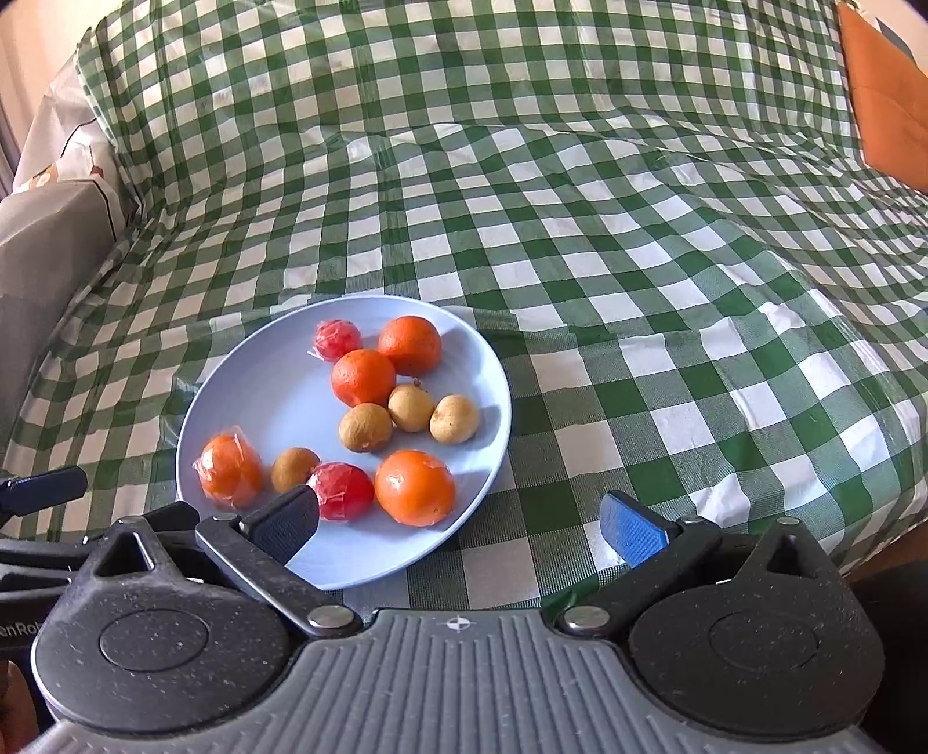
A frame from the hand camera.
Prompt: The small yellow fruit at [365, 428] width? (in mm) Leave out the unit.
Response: 30

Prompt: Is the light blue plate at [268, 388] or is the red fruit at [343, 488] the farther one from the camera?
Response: light blue plate

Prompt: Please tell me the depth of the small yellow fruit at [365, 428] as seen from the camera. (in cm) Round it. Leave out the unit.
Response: 23

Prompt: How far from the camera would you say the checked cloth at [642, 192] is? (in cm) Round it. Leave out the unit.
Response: 41

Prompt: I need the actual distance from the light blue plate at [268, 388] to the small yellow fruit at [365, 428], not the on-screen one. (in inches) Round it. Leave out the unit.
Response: 4

